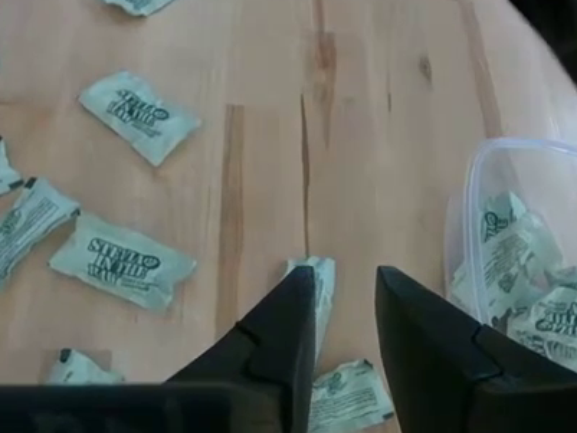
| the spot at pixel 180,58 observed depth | 0.275 m |
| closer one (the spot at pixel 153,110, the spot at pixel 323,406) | the spot at pixel 323,406 |
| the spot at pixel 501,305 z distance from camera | 0.234 m |
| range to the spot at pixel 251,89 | 0.275 m |
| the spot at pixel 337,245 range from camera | 0.245 m |
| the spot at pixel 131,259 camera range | 0.220 m |
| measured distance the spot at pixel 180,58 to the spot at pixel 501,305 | 0.224 m |
